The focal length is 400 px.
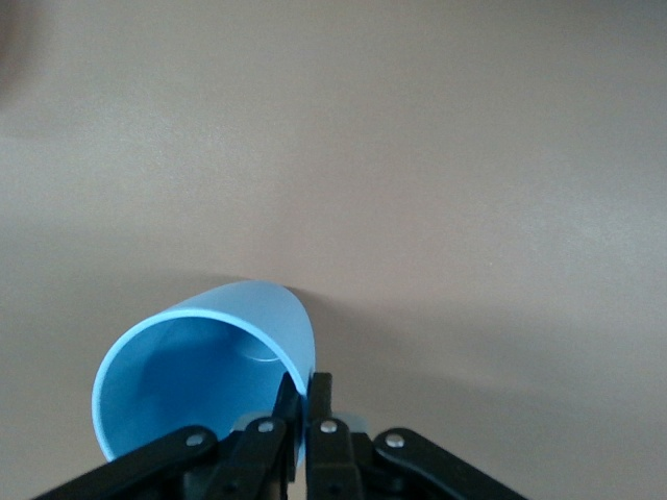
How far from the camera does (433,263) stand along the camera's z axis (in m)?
0.26

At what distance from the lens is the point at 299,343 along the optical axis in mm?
169

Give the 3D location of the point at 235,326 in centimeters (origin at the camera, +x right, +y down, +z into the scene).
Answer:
(-6.2, 4.6, 24.7)

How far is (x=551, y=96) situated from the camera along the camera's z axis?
249mm

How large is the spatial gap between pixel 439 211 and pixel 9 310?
0.941ft

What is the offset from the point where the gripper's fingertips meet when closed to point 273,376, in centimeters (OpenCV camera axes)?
(-2.5, 1.1, 6.4)

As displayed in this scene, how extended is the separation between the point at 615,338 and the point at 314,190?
0.711 ft

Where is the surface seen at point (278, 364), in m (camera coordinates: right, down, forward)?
(-0.034, 0.066, 0.237)

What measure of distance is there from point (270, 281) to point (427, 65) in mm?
167

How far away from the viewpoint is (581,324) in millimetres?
258

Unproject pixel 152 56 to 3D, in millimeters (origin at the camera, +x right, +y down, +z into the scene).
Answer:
(-115, -122, 250)

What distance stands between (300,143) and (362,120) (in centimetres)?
4.1

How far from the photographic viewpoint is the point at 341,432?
11.4 cm

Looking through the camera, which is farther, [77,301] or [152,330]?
[77,301]

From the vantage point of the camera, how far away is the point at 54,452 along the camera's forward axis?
0.880 ft

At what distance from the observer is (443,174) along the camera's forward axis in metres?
0.25

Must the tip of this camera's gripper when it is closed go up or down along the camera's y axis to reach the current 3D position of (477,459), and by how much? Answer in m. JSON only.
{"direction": "down", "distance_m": 0.079}

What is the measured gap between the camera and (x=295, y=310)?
0.23 meters

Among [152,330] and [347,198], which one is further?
[347,198]

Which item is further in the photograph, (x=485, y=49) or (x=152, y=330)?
(x=485, y=49)

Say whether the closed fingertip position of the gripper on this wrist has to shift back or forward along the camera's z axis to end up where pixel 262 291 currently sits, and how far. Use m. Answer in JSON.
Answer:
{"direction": "forward", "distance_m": 0.061}

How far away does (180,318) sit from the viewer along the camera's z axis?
0.646ft

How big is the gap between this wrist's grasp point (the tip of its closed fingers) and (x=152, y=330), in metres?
0.07

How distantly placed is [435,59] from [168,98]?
0.17 m

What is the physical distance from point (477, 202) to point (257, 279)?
0.485 feet
